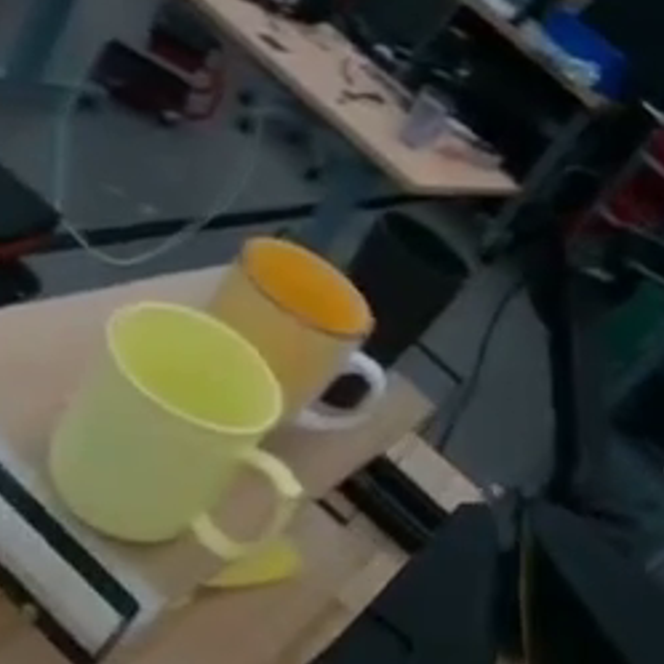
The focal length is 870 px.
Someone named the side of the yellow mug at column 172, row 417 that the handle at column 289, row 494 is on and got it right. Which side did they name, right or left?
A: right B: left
A
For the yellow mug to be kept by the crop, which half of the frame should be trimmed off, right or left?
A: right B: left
A
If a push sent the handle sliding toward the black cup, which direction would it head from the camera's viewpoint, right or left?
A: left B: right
B
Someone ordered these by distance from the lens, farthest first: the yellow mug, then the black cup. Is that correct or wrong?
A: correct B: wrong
B
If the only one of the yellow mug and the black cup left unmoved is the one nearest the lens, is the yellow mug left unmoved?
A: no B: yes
B
